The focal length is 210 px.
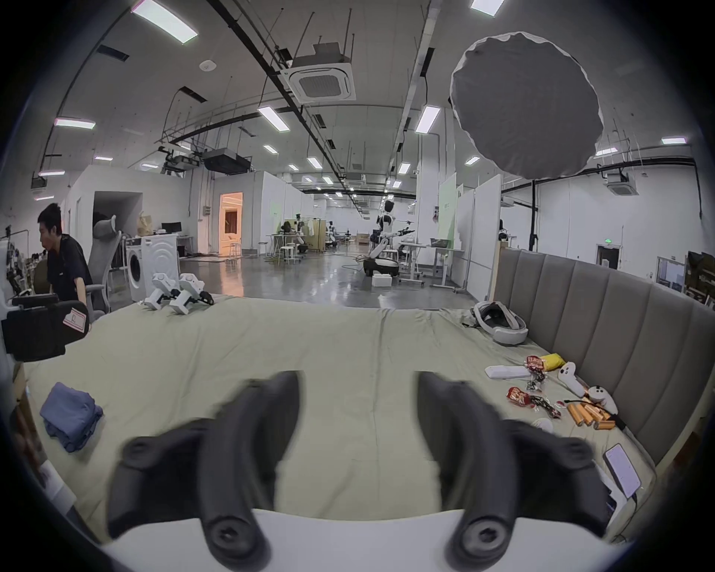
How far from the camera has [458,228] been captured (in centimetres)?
370.4

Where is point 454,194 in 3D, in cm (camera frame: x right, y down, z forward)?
(177.9, -168.0, 339.9)

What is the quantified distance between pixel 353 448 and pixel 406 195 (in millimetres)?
7588

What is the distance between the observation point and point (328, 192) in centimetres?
701.6

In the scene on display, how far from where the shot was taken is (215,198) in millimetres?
6154

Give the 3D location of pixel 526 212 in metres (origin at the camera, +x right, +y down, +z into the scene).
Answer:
(6.656, -2.944, 6.307)

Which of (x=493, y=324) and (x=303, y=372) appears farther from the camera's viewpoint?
(x=493, y=324)

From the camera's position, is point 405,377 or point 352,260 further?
point 352,260

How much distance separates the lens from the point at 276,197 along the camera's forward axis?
690.8 cm

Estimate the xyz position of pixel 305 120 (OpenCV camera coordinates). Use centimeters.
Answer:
(-136.6, -442.4, 440.2)

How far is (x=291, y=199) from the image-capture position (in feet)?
23.560

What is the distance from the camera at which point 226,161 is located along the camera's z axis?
5.138m

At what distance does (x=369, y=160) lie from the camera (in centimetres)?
718.8

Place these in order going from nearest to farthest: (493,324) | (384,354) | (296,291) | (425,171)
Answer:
(384,354) < (493,324) < (296,291) < (425,171)

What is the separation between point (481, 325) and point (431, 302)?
2167mm

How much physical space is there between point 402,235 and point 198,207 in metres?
6.751

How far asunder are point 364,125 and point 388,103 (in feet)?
4.063

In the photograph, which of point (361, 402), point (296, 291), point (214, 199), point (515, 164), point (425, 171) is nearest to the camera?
point (361, 402)

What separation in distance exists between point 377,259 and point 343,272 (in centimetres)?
85.8

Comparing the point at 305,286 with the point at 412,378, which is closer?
the point at 412,378

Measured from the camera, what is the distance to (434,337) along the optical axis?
73.2 cm

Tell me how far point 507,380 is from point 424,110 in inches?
178.02

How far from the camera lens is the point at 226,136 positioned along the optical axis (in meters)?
4.964
